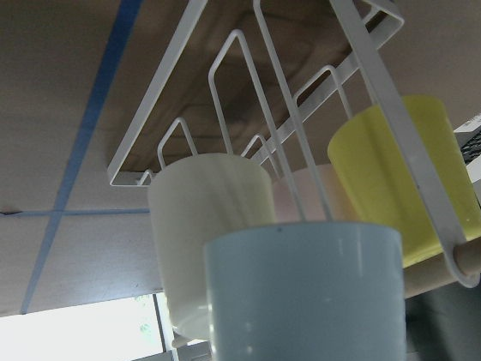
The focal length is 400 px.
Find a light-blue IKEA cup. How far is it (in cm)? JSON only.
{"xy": [305, 296], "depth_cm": 11.4}
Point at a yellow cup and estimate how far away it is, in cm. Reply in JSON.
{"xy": [364, 154], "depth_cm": 21.8}
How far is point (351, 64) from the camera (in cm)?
29.2
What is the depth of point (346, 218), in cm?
25.6
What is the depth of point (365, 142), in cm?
21.7
